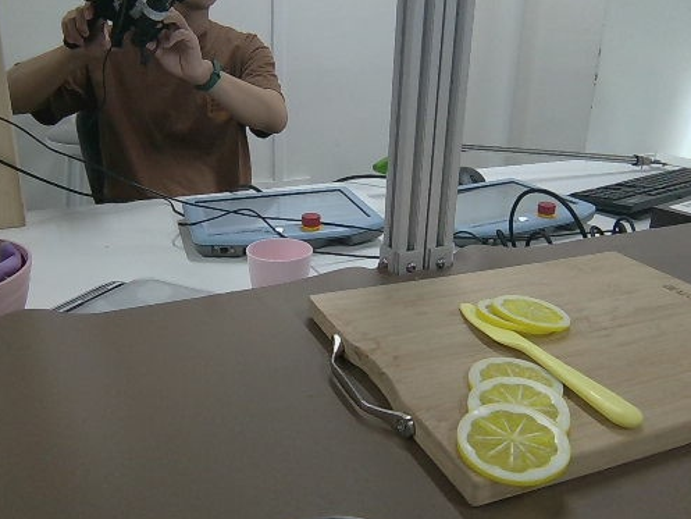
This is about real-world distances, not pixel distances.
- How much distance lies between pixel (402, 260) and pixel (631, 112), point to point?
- 217.1 centimetres
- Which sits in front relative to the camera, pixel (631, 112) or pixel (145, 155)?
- Pixel (145, 155)
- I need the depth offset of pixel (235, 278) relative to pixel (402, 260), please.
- 26.2 centimetres
